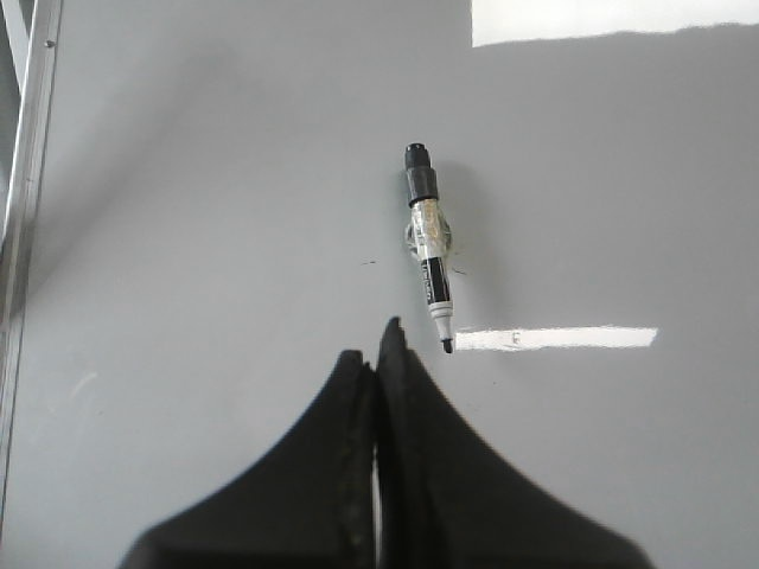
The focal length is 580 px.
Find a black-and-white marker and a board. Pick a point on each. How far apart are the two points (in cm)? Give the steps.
Black-and-white marker: at (428, 247), depth ≈ 34.5 cm
Board: at (191, 178), depth ≈ 40.7 cm
Offset in the image plane ≈ 16.7 cm
Depth offset = 40.7 - 34.5 = 6.2 cm
Total distance = √(offset in the image plane² + depth offset²) = √(16.7² + 6.2²) = 17.8 cm
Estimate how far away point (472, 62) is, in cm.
40.7
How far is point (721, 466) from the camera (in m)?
0.348
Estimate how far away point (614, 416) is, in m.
0.358
